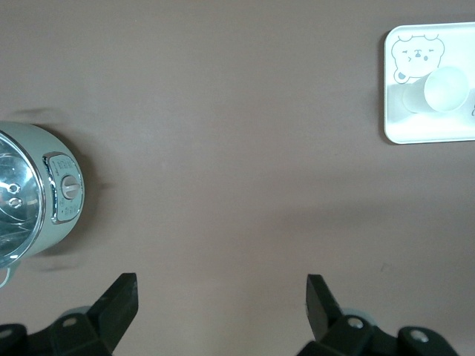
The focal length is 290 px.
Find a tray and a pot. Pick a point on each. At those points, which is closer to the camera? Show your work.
Tray: pixel (392, 111), depth ≈ 56.0 cm
Pot: pixel (44, 196), depth ≈ 43.7 cm
Compare the depths: 43.7 < 56.0
Closer: pot
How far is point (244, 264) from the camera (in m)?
0.591
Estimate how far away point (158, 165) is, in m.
0.568
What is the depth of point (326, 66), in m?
0.552
